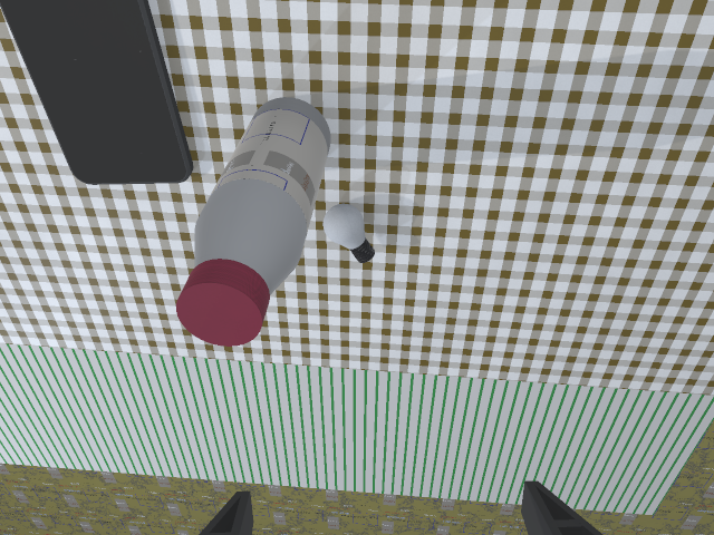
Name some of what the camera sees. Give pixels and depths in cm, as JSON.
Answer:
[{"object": "phone", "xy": [103, 88], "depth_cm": 28.9}, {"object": "bulb", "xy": [348, 231], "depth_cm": 31.4}, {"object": "bottle", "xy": [254, 222], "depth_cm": 21.2}]

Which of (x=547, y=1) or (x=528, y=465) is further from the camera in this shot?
(x=528, y=465)

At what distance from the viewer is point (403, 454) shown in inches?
18.91

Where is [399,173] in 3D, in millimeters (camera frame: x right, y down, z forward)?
(24, -52, 314)

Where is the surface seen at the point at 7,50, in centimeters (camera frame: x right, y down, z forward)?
(-17.7, -11.0, 29.0)

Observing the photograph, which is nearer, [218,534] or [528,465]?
[218,534]

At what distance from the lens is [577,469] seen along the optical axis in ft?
1.552

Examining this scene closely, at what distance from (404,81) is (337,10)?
4.6 cm

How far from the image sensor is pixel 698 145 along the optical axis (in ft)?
0.951

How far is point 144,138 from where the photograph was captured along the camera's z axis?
30.5 cm

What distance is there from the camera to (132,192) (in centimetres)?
33.7

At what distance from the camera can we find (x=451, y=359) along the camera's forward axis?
0.403 metres

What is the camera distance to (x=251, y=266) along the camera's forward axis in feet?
0.665

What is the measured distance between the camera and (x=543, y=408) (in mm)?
428

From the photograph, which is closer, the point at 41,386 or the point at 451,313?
the point at 451,313

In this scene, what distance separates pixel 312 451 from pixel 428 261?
0.750 ft

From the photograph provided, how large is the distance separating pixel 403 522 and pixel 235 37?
191.7 centimetres

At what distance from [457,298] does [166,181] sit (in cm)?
19.0
